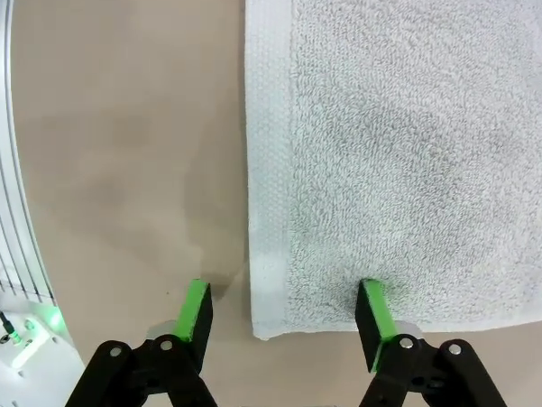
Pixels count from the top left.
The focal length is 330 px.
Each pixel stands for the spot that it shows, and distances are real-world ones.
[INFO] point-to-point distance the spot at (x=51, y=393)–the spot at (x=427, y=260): 17.9 inches.
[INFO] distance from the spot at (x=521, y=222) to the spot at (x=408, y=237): 2.5 inches.
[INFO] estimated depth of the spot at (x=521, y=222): 5.0 inches.
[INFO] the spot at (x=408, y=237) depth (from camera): 5.3 inches.
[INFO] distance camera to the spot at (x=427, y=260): 5.4 inches.
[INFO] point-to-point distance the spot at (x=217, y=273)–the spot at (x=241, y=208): 1.4 inches.
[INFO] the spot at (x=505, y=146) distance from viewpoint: 4.5 inches.
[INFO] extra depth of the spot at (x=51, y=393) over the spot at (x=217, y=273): 6.2 inches.
